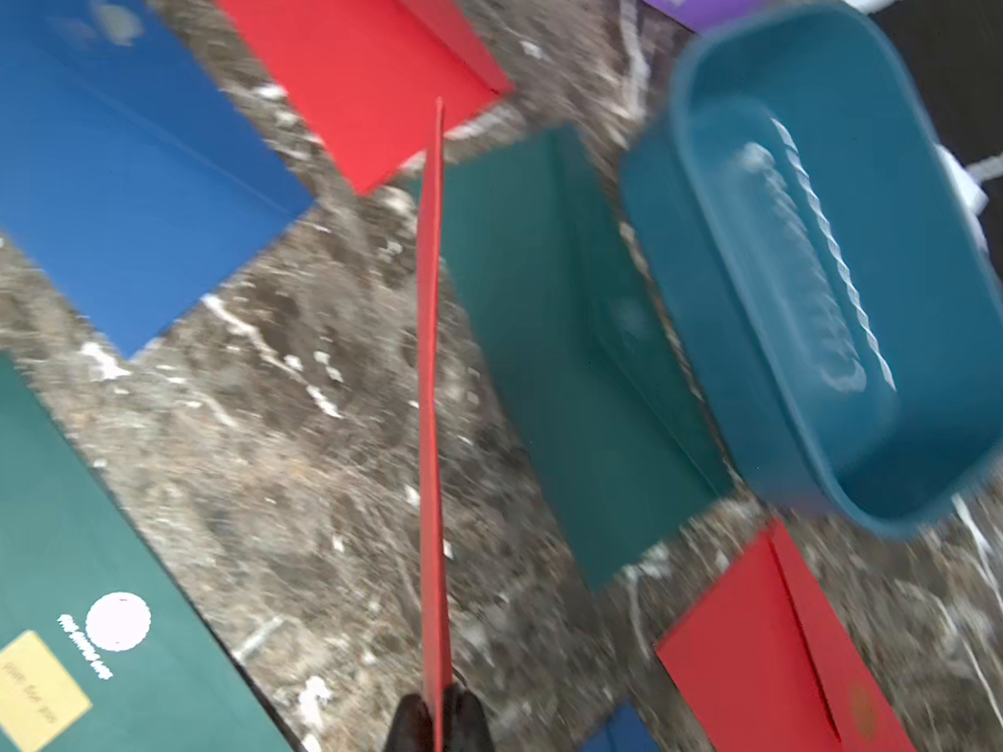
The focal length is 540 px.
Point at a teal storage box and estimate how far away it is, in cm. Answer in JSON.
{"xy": [792, 207], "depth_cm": 34.5}
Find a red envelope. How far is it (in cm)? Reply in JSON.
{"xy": [760, 657], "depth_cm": 30.1}
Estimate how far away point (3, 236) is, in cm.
22.1
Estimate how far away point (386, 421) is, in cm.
25.8
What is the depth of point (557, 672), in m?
0.268
